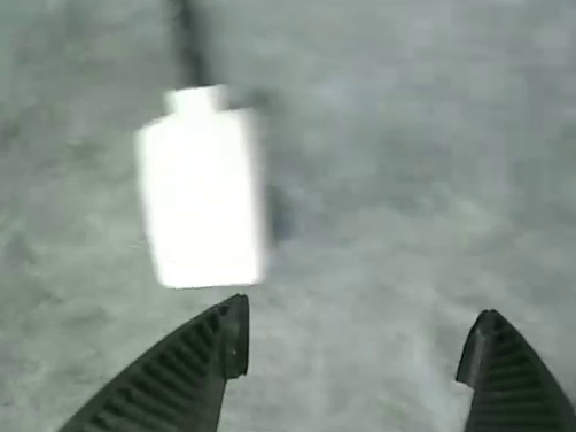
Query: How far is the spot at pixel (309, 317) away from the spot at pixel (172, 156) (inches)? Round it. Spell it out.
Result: three inches
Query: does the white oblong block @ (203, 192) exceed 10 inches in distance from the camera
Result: nope
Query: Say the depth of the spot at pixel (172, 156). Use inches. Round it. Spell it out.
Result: five inches
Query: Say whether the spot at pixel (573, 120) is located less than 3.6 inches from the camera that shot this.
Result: nope
